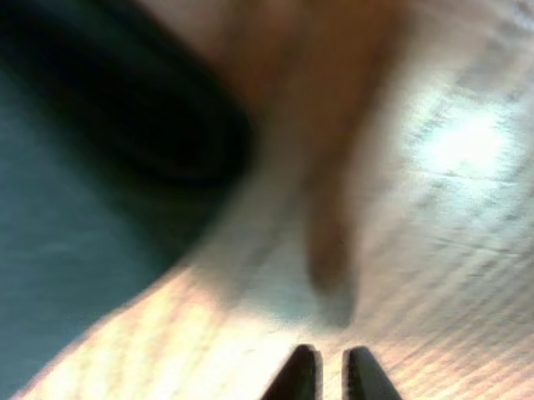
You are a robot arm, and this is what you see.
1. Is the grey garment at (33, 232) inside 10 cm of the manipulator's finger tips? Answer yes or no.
Yes.
